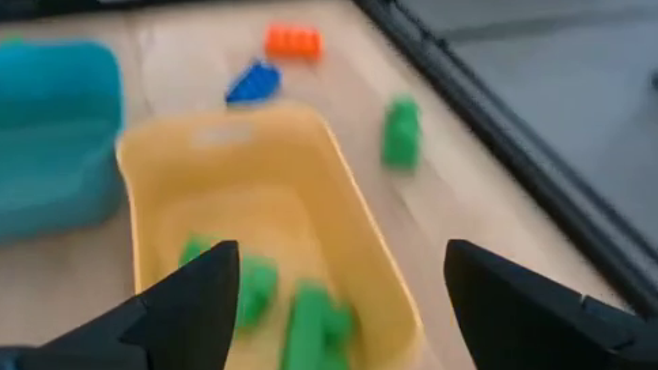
Q: From this camera angle, which side of the green block at pixel 401,129 should you search to find the blue block at pixel 253,89: left or right?
A: Left.
Q: Which appears later when sweeping across the photo from left to right, the blue block at pixel 253,89 or the green block at pixel 401,129?
A: The green block.
